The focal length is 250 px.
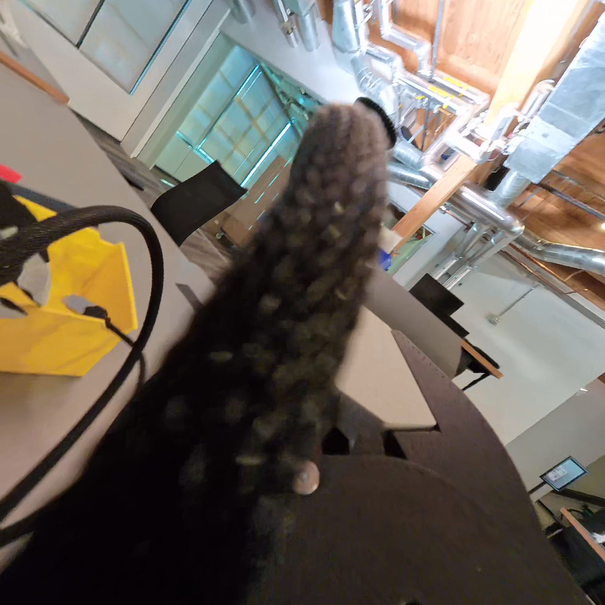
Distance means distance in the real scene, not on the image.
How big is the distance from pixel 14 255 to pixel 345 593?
0.511 ft

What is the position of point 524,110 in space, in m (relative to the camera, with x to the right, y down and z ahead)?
(1.693, -1.467, 1.935)

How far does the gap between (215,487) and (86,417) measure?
0.321 m

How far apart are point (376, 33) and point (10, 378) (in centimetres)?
413.6

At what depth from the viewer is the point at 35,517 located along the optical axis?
209 mm

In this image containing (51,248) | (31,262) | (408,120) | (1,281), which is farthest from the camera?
(408,120)

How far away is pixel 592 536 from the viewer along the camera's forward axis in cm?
165.5

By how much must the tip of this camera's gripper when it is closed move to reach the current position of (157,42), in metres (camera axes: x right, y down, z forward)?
(-2.208, -3.929, 3.701)

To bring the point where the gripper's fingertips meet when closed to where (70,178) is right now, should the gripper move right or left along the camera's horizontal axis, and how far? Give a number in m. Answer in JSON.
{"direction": "left", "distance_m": 0.654}

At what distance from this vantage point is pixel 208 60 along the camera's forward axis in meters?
4.126

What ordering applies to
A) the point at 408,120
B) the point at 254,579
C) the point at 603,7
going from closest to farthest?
the point at 254,579 → the point at 603,7 → the point at 408,120

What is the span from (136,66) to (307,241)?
5.824m

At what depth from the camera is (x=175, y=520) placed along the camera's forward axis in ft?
0.144

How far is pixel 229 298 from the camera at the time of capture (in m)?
0.062

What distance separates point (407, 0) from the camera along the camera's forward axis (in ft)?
8.666

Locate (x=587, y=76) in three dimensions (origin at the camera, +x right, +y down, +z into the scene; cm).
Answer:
(150.3, -119.3, 134.0)

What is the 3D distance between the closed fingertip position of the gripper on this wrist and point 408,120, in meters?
4.806

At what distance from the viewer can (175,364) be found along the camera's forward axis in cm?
7.0

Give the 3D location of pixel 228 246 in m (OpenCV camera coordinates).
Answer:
(-1.277, -0.963, 4.369)

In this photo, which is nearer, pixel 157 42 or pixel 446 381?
pixel 446 381

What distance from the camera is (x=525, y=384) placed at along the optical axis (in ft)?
12.391

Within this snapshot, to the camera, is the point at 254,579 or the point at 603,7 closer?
the point at 254,579

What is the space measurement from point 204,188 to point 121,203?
540mm

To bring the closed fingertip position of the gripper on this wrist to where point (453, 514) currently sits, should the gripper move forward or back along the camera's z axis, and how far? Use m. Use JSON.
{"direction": "back", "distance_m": 0.108}

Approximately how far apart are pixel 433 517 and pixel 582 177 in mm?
3568

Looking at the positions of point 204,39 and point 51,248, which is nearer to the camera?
point 51,248

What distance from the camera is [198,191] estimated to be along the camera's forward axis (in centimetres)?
129.8
